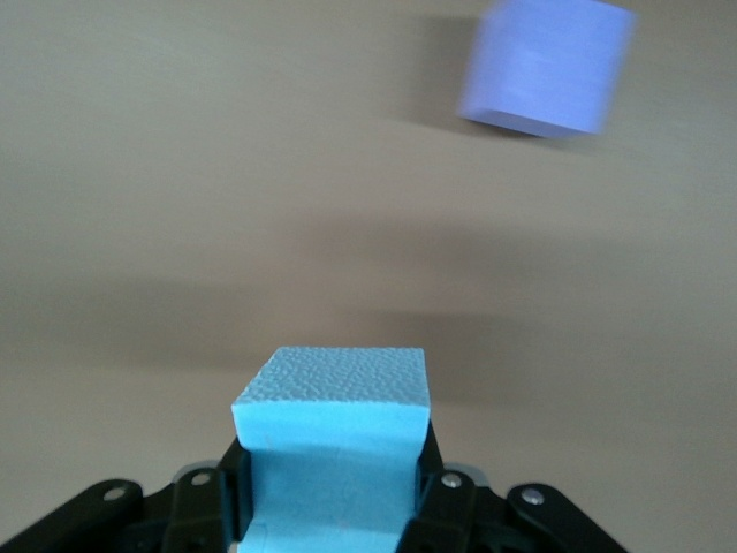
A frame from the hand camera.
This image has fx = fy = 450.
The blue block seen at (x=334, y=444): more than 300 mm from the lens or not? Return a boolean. False
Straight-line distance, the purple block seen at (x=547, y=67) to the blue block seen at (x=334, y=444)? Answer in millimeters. ~214 mm
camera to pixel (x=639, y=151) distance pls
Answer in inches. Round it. ~12 in
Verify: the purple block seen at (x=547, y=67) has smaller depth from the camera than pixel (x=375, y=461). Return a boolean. False
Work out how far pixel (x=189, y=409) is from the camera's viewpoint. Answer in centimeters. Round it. ~33 cm
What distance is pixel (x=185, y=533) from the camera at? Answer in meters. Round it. ~0.09 m
